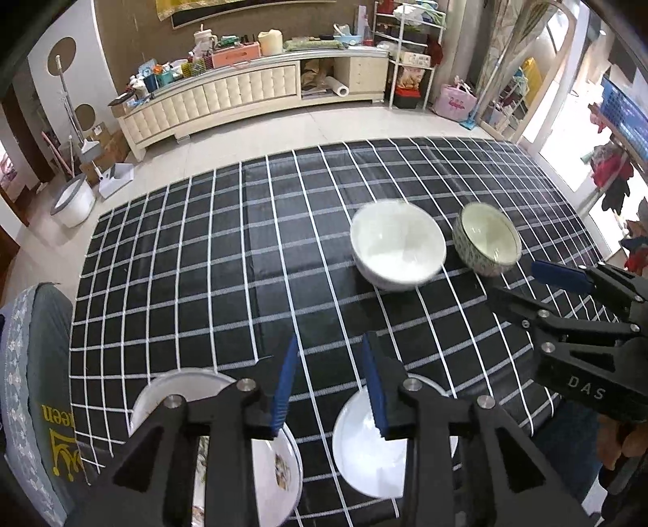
Query: What distance is the cream sideboard at 243,93 from the camera at?
Result: about 111.4 centimetres
Query: Where along the depth axis is the white bowl at 397,251, counting from the camera?
Result: about 31.7 centimetres
Query: depth from camera for the plain white plate at 365,458
Result: about 19.2 centimetres
Query: Tell me the distance between the camera and the spot at 182,375.
Result: about 19.2 centimetres
Query: distance from camera to the black checked tablecloth at 182,284?
Result: about 29.3 centimetres
Query: Which one is more in the foreground, the patterned bowl at 486,239 or the spot at 320,152?
Result: the patterned bowl at 486,239
